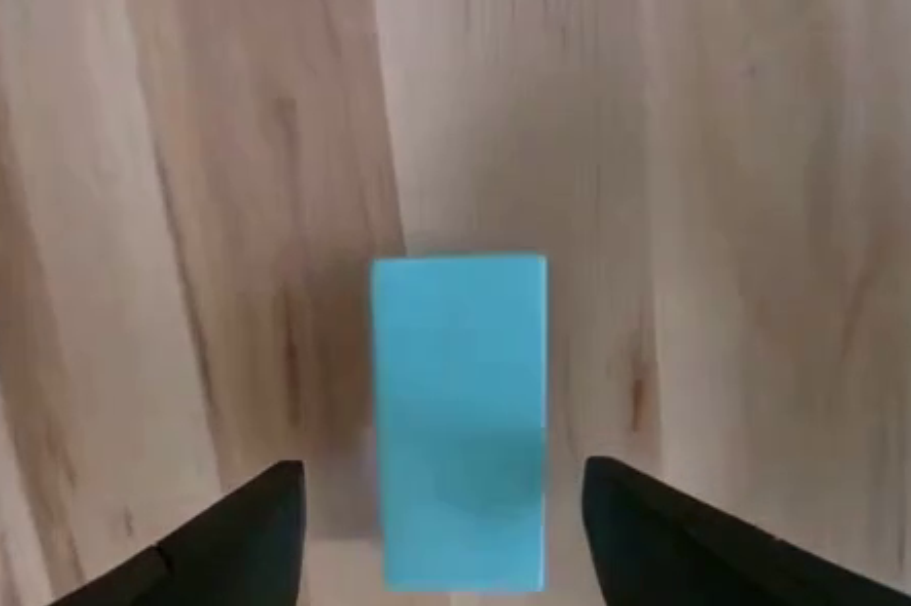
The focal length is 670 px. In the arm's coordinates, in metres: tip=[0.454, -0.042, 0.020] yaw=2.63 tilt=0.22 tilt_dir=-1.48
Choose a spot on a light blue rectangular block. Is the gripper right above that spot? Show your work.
Light blue rectangular block: pixel (461, 420)
Going straight down, the gripper lands at: (454, 467)
Gap right in the image ≈ 0.001 m
Gap up in the image ≈ 0.009 m
Image right, in the arm's axes = (cos(yaw), sin(yaw)) = (cos(2.63), sin(2.63)) = (-0.872, 0.490)
Image up, in the arm's axes = (-sin(yaw), cos(yaw)) = (-0.490, -0.872)
Move = gap right · image right + gap up · image up = 0.001 · (-0.872, 0.490) + 0.009 · (-0.490, -0.872) = (-0.005, -0.007) m
Goal = tip + move = (0.454, -0.042) + (-0.005, -0.007) = (0.449, -0.049) m
Length of the move = √((-0.005)² + (-0.007)²) = 0.009 m
Lined up (within 0.02 m)? 0.009 < 0.02, so yes
